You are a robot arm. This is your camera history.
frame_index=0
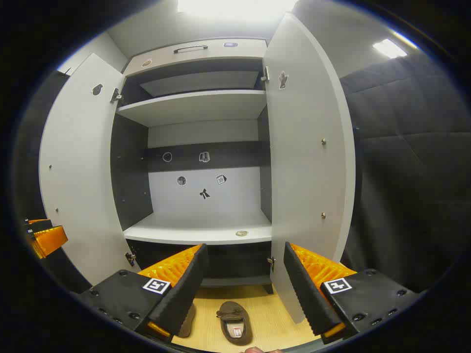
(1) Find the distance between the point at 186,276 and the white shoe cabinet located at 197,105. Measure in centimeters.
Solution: About 52.1 cm
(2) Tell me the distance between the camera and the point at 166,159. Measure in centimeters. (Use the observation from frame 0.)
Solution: About 65.2 cm
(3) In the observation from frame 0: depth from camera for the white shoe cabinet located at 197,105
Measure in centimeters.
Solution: About 46.3 cm
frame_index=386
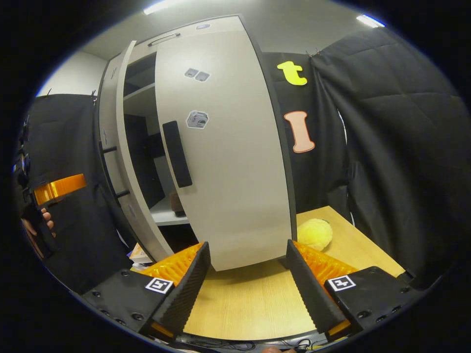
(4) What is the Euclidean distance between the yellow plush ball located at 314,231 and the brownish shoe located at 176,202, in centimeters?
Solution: About 51.6 cm
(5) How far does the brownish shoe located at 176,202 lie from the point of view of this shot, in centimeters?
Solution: About 40.1 cm
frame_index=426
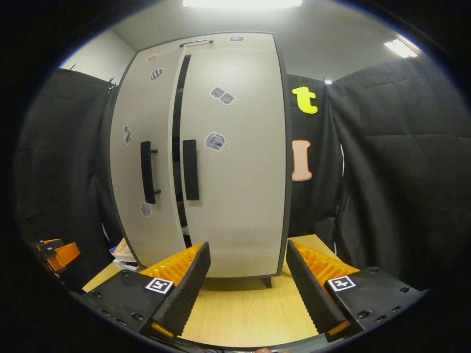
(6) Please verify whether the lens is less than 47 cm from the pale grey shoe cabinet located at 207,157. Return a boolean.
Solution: True
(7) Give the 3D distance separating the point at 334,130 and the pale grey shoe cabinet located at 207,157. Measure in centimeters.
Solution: About 111.7 cm
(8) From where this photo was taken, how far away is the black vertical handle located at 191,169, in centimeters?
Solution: About 30.2 cm
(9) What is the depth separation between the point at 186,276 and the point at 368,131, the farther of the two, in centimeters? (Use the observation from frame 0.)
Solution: About 57.0 cm
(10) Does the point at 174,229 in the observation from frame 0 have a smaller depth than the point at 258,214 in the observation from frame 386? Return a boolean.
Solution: False
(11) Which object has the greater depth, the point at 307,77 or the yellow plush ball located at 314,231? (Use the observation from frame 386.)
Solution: The point at 307,77
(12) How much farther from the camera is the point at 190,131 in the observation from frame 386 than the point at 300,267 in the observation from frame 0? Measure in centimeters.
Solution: 19.6 cm
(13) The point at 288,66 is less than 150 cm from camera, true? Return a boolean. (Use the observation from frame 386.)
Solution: True
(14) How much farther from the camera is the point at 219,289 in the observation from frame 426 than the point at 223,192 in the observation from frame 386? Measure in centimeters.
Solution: 12.1 cm
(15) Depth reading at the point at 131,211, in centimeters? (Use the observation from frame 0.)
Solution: About 46.5 cm
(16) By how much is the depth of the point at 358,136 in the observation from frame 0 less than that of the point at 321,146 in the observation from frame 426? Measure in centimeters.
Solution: 29.9 cm
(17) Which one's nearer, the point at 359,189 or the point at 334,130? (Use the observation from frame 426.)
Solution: The point at 359,189
